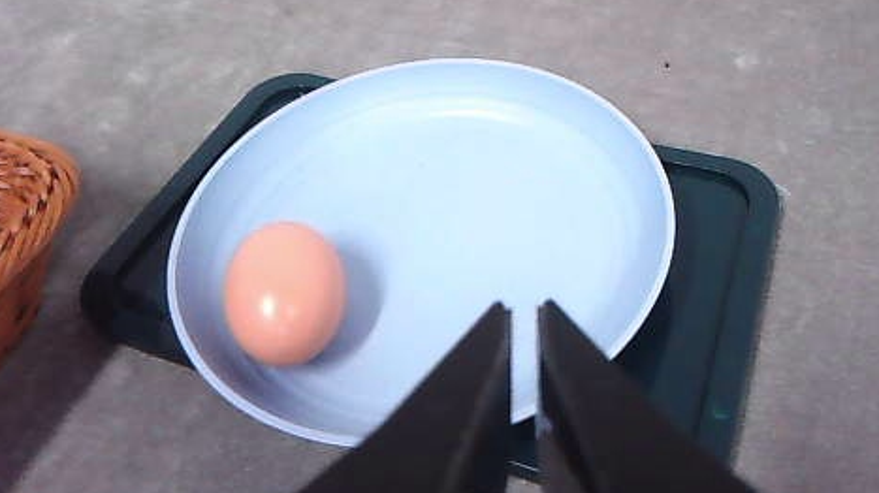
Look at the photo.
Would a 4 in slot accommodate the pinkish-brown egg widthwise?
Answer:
yes
